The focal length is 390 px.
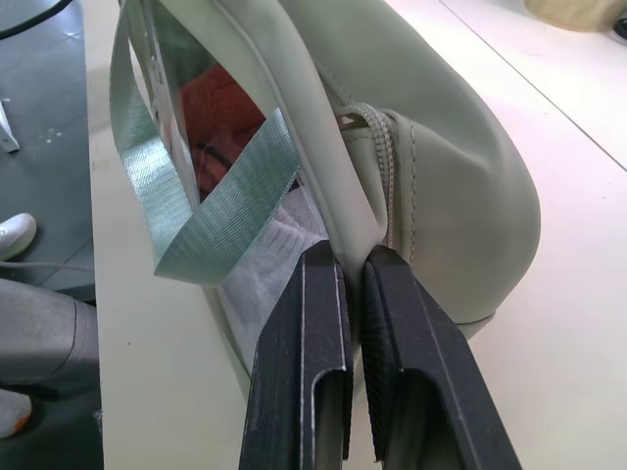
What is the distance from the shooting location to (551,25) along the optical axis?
0.46m

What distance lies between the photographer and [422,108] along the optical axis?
0.11 meters

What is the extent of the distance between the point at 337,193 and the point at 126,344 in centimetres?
17.6

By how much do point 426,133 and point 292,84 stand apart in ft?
0.11

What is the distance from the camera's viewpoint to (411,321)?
0.06m

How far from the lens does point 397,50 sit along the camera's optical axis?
11.6cm

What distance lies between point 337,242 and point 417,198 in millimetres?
27

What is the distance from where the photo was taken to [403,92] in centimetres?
11.3

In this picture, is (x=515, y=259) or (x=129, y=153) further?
(x=129, y=153)

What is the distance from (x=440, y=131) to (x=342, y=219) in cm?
4.5

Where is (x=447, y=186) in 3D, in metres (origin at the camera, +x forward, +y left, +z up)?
(0.094, -0.034, 0.012)

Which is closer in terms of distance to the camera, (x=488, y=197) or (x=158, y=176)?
(x=488, y=197)

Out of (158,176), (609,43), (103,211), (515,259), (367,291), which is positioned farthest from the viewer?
(609,43)

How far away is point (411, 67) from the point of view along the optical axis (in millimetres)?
114

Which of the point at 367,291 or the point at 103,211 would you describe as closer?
the point at 367,291

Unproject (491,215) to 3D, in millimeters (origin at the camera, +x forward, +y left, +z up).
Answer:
(96, -46, 5)

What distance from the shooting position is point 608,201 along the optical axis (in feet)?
0.93

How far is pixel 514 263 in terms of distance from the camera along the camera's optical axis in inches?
4.06

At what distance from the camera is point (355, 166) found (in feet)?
0.30

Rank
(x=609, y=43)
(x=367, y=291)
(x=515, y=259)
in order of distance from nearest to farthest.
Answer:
(x=367, y=291)
(x=515, y=259)
(x=609, y=43)

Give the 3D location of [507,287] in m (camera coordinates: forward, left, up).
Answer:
(0.112, -0.058, -0.015)

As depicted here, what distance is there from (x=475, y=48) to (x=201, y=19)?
0.41m

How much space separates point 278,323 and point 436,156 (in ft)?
0.18
